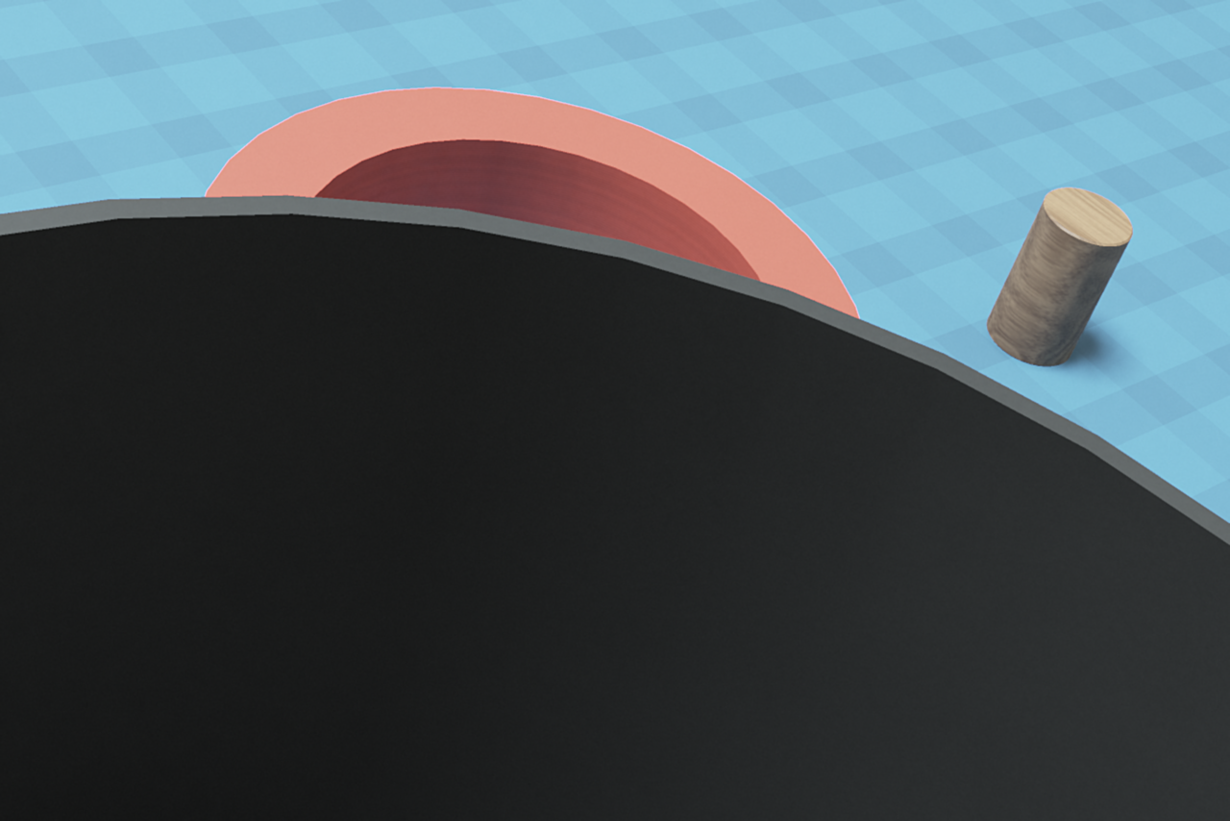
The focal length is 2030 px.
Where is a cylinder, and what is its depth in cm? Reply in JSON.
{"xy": [1059, 276], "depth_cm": 39.7}
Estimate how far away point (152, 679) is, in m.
0.237
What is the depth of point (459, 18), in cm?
45.6
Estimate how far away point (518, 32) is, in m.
0.458
